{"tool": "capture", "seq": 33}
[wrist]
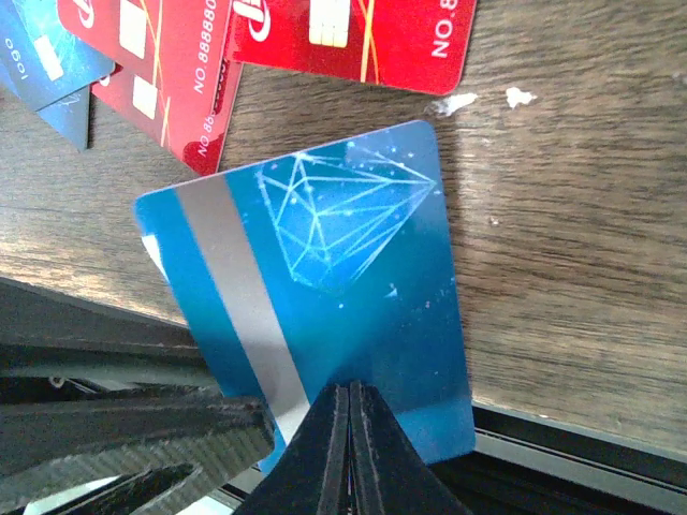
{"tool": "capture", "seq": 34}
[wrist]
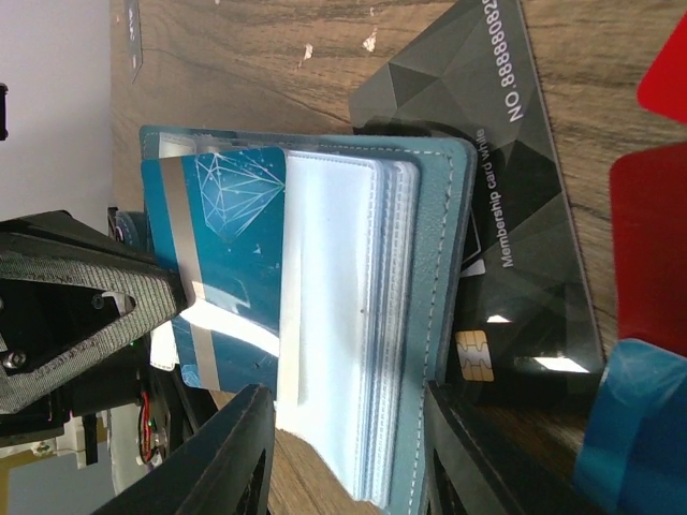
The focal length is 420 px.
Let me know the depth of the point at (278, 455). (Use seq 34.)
~18 centimetres.

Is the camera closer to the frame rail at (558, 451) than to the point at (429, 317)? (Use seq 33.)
No.

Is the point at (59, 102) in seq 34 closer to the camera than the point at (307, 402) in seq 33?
No.

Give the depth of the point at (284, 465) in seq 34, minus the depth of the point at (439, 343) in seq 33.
9 centimetres.

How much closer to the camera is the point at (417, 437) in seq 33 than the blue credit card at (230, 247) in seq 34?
3 centimetres.

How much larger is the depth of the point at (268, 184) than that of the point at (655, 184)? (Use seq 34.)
~7 centimetres.

